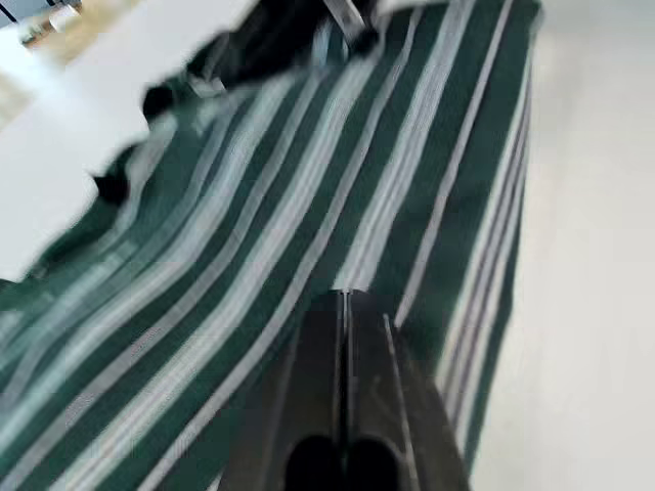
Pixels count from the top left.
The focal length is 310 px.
The distance between the camera and the striped cloth at pixel (256, 306) comes out to 13 cm.
From where the picture was taken, the surface at (532, 382) is about 11 cm away.
Between the surface at (532, 382) and the striped cloth at pixel (256, 306), the distance is 10 cm.
Depth-wise, the surface at (313, 150) exceeds the surface at (588, 318) by 5 cm.
Looking at the surface at (43, 365) and the surface at (612, 454), the one further back is the surface at (43, 365).
The surface at (349, 194) has a depth from the camera of 14 cm.
The real-world distance between the surface at (612, 454) and the surface at (313, 150) is approximately 17 cm.
The camera is separated from the surface at (17, 431) by 13 cm.
